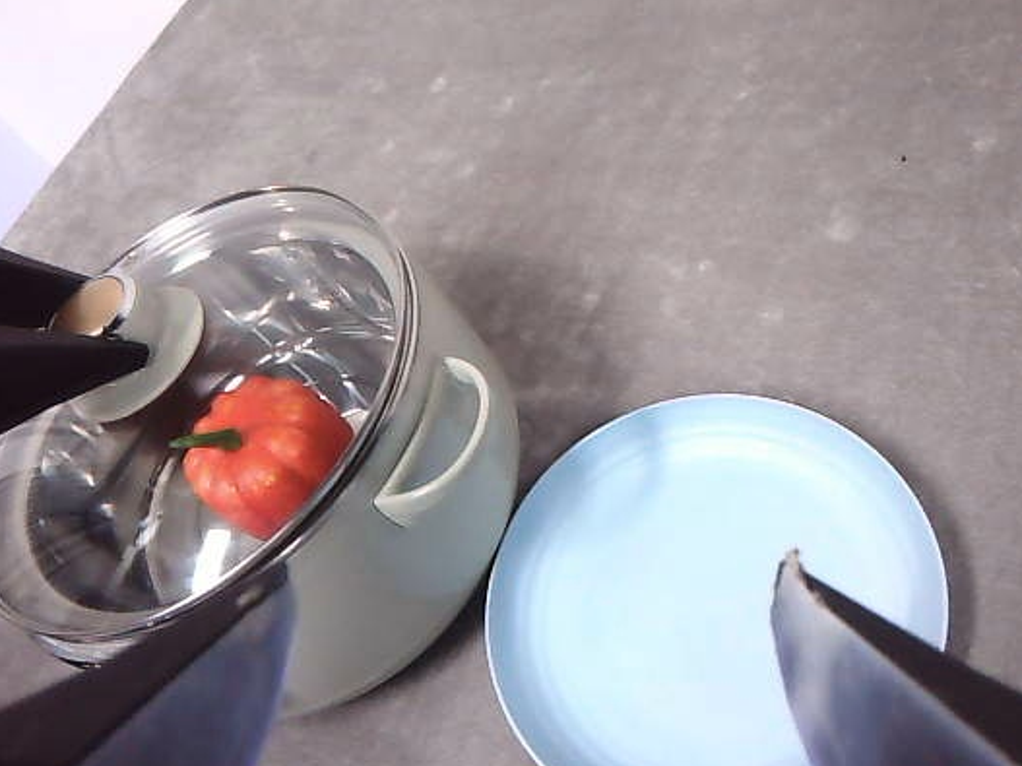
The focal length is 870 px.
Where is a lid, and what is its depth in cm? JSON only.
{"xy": [95, 543], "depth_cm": 43.6}
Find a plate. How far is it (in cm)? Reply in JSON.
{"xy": [633, 662], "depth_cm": 39.9}
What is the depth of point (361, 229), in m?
0.42
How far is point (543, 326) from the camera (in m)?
0.53
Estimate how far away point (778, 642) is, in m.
0.13
